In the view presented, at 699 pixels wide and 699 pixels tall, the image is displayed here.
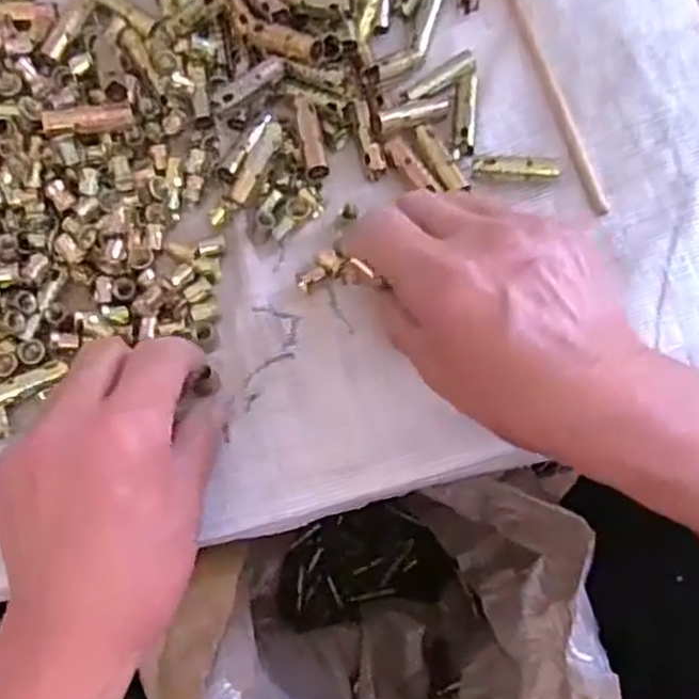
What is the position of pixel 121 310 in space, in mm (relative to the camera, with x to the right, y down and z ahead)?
(-106, -17, 332)

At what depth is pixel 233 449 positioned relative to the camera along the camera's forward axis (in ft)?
1.052

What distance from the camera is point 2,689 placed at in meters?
0.232

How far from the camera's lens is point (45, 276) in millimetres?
329

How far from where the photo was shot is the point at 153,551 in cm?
24.5

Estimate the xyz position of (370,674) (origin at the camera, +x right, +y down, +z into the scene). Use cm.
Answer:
(1.6, 24.7, 53.1)

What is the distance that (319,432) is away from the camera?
32.6cm

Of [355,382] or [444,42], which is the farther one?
[444,42]

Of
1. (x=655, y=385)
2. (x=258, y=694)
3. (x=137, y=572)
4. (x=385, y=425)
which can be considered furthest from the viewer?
(x=258, y=694)

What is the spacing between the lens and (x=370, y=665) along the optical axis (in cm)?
53.7

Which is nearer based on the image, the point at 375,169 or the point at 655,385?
the point at 655,385

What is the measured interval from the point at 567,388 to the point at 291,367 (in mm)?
120

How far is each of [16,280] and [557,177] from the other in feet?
0.843

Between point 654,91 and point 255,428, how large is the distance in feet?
0.831

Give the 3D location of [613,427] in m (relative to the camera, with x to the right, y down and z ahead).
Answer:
(0.104, 0.032, 0.296)

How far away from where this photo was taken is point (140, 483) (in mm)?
246

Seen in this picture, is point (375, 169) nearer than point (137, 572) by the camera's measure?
No

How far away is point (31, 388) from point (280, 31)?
203mm

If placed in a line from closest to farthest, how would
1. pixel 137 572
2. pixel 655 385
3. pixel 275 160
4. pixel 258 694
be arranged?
pixel 137 572 < pixel 655 385 < pixel 275 160 < pixel 258 694

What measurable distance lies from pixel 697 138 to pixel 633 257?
0.229ft

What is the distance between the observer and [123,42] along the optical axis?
0.385 m

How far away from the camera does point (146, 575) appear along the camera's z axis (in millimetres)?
240

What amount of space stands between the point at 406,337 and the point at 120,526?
161 mm
